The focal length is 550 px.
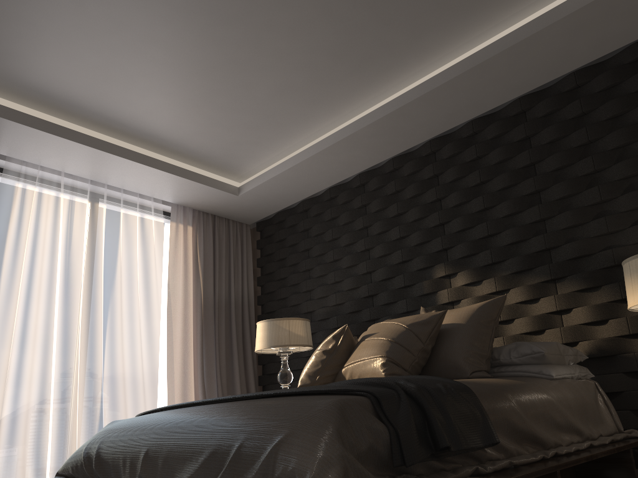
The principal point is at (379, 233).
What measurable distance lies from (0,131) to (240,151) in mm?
1685

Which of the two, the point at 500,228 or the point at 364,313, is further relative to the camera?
the point at 364,313

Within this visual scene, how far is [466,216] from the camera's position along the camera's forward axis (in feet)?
13.0

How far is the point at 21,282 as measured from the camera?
4002 millimetres

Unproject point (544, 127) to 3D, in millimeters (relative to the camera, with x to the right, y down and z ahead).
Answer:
(1105, -706, 3657)

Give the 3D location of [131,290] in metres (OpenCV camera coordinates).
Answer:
(-2.11, 0.48, 4.66)

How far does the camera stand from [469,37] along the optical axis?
343 centimetres

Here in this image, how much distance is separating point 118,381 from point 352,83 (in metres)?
2.98

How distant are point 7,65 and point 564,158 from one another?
138 inches

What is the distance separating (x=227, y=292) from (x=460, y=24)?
3.53 metres

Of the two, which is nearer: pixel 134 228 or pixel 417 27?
pixel 417 27

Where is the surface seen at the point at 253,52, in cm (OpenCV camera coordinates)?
(-78, -113, 341)

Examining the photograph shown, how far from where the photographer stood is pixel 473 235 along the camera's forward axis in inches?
154

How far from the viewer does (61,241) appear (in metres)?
4.23

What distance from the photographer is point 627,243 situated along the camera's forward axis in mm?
3157

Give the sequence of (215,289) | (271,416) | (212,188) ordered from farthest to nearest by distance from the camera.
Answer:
(215,289)
(212,188)
(271,416)

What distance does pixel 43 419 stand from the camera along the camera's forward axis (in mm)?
3838

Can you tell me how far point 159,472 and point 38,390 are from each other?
2.47 metres

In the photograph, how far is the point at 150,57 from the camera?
3375 mm

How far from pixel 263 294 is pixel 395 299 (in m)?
1.82

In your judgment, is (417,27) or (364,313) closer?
(417,27)

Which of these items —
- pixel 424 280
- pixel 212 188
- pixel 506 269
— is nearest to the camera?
pixel 506 269

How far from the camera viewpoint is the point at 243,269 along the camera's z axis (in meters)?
5.71
